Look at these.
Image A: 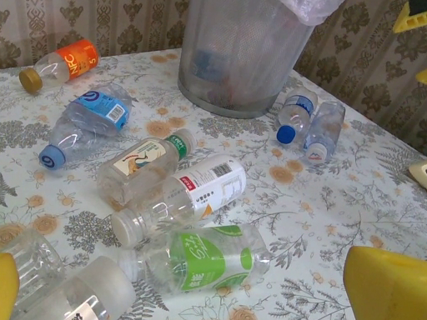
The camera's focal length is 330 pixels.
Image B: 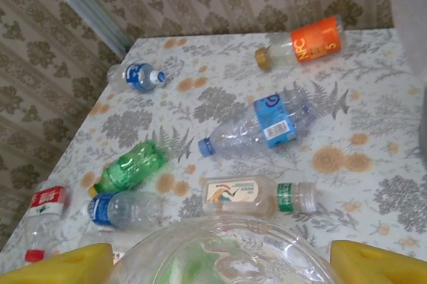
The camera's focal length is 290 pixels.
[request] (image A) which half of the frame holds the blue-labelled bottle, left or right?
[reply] left
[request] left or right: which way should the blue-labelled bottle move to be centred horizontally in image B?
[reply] left
